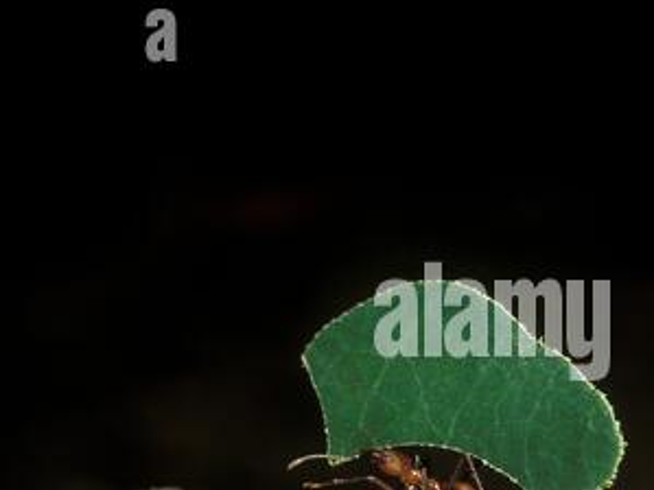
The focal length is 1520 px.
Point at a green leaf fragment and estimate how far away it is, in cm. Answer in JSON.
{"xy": [464, 392], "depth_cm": 7.2}
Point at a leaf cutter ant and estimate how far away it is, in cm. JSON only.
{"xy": [416, 486], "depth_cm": 8.7}
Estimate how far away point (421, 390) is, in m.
0.073
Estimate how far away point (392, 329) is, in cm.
7.2
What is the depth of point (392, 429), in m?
0.075
